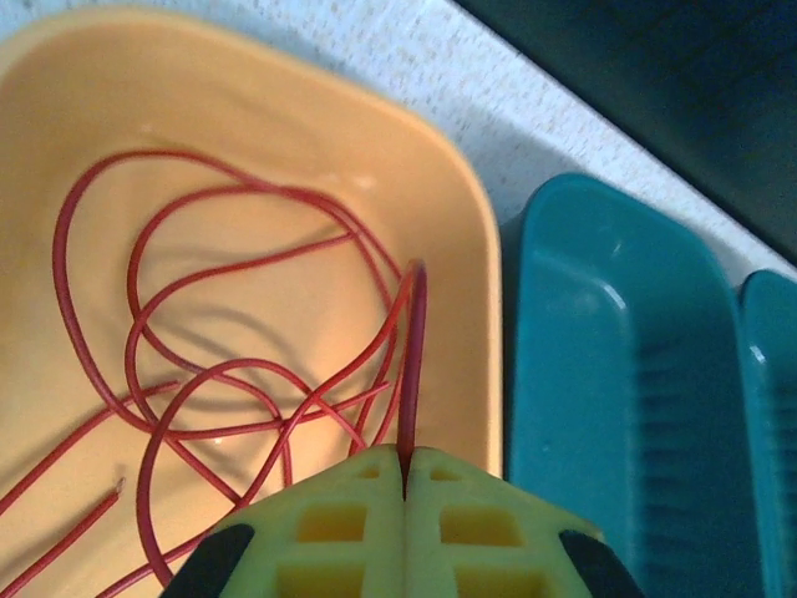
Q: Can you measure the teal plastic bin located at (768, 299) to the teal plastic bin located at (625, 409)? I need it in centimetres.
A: It's about 13.9cm.
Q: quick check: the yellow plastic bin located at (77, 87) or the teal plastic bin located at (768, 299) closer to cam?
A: I'd say the yellow plastic bin.
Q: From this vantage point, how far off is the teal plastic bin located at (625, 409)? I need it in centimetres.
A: About 29.6cm from the camera.
